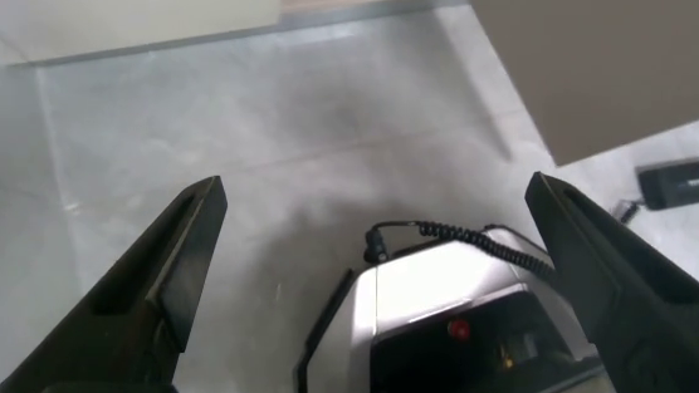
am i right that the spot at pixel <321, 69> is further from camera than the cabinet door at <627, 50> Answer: yep
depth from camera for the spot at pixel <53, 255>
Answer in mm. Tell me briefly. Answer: The depth of the spot at pixel <53, 255> is 614 mm.
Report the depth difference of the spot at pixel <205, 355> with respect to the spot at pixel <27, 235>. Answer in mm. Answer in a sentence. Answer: Along the depth axis, the spot at pixel <205, 355> lies beyond the spot at pixel <27, 235> by 137 mm.
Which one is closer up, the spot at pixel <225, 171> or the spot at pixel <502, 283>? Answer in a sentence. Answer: Of the spot at pixel <225, 171> and the spot at pixel <502, 283>, the shallower in depth is the spot at pixel <502, 283>.
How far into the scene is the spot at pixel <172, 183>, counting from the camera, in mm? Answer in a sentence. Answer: The spot at pixel <172, 183> appears at a camera distance of 726 mm.
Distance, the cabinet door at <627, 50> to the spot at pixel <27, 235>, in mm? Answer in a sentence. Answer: The cabinet door at <627, 50> and the spot at pixel <27, 235> sit about 899 mm from each other.
